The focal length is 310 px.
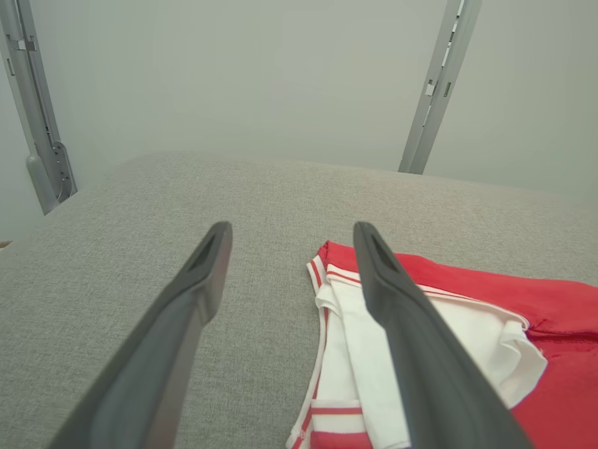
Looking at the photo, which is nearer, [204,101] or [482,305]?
[482,305]

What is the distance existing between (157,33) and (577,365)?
89.4cm

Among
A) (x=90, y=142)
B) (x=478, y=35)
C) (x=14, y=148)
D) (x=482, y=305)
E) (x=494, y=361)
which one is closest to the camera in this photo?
(x=494, y=361)

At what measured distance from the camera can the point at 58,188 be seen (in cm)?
82.6

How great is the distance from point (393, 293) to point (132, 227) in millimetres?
312

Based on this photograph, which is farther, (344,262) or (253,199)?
(253,199)

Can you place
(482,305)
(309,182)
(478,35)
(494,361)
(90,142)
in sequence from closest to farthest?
(494,361) < (482,305) < (309,182) < (478,35) < (90,142)

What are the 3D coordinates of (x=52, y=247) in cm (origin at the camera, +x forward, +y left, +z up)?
(28.1, 24.3, -2.3)

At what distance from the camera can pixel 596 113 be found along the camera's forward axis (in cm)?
78.0

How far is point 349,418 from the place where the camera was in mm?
186

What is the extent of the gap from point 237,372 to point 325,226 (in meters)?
0.19

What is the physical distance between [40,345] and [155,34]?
732mm

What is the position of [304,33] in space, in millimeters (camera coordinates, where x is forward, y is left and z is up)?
(685, -13, 443)

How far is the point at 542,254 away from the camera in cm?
35.5

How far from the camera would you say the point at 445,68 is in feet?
2.40

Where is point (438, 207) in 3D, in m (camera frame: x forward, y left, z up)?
(0.420, -0.189, 0.023)

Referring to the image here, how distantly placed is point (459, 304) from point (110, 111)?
89.3cm

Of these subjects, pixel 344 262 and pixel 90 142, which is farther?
pixel 90 142

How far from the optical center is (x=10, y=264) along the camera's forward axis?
0.860 feet

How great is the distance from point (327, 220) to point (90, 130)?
789 millimetres

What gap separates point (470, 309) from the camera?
0.801 feet

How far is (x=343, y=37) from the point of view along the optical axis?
692mm

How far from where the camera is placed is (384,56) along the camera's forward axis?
0.71 m
